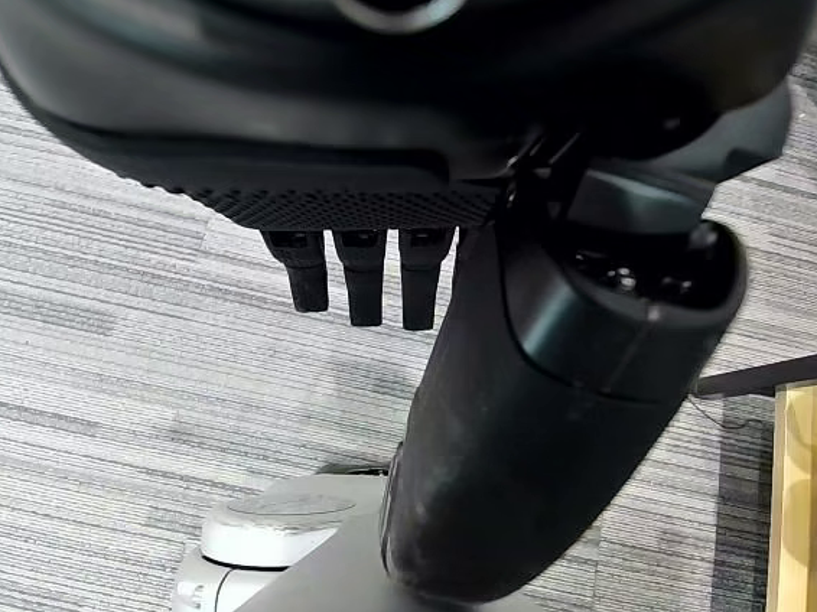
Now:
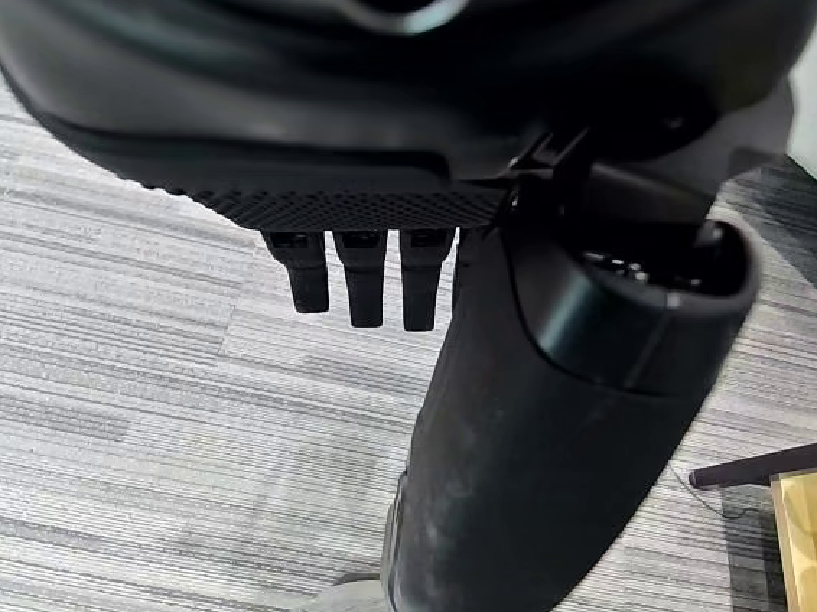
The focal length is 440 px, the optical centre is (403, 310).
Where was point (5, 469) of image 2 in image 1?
[4, 360]
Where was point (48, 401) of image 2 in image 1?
[37, 296]
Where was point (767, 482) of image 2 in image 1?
[772, 393]
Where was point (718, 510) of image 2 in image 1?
[717, 419]
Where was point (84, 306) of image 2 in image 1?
[63, 199]
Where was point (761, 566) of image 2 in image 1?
[755, 476]
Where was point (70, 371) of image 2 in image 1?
[55, 266]
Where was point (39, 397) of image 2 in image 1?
[29, 291]
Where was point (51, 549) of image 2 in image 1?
[53, 432]
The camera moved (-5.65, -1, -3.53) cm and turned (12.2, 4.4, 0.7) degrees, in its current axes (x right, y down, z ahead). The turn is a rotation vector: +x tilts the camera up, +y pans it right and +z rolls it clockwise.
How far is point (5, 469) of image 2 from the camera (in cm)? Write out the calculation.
Match in image 1: (4, 360)
Lens distortion: small
Corrected for the turn = (4, 360) rotated by (-12.2, -4.4, -0.7) degrees = (-85, 473)
Shift in x = -85 - 5 = -90 px
Pixels from centre = -85 - 403 = -488 px
Depth = (focal length * move right - pixels from centre * move ahead) / shift = (440 * (-5.65) - (-488) * (-3.53)) / (-90) = (-2486 - 1722.64) / (-90) = -4208.64 / (-90) = 46.8 cm
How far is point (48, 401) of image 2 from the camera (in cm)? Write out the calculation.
Match in image 1: (37, 296)
Lens distortion: small
Corrected for the turn = (37, 296) rotated by (-12.2, -4.4, -0.7) degrees = (-31, 398)
Shift in x = -31 - 48 = -79 px
Pixels from centre = -31 - 403 = -434 px
Depth = (focal length * move right - pixels from centre * move ahead) / shift = (440 * (-5.65) - (-434) * (-3.53)) / (-79) = (-2486 - 1532.02) / (-79) = -4018.02 / (-79) = 50.9 cm
